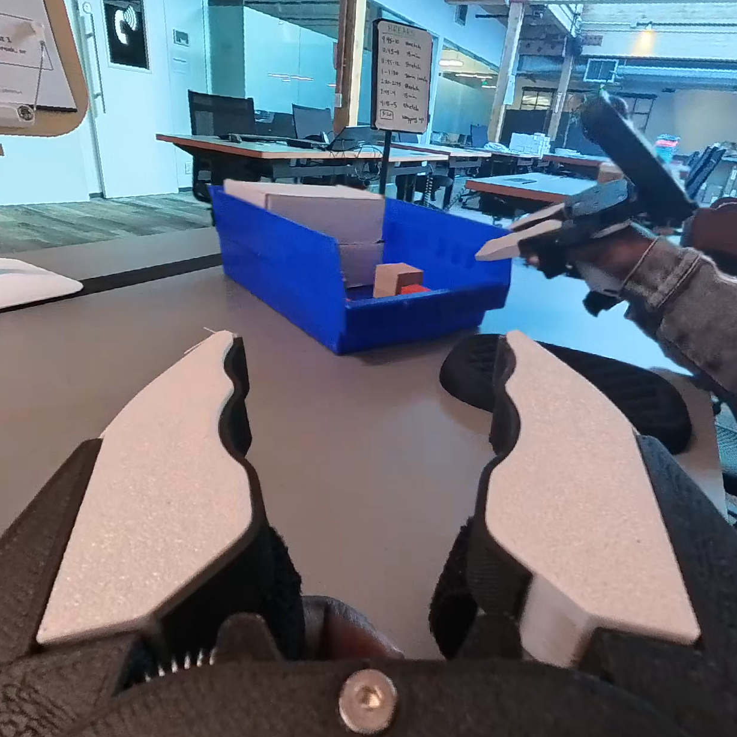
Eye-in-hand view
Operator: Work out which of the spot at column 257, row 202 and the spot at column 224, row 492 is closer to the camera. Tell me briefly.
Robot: The closer one is the spot at column 224, row 492.
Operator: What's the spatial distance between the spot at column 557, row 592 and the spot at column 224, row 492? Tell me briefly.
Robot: About 51 mm apart.
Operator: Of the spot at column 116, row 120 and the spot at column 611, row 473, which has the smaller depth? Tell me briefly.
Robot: The closer one is the spot at column 611, row 473.
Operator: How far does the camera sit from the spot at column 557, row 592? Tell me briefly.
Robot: Looks like 63 mm.
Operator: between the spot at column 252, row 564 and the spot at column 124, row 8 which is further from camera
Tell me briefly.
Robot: Looks like the spot at column 124, row 8.
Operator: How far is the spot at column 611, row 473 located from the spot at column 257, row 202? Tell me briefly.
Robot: That's roughly 498 mm.
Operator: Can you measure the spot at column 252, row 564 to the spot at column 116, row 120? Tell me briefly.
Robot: They're about 5744 mm apart.
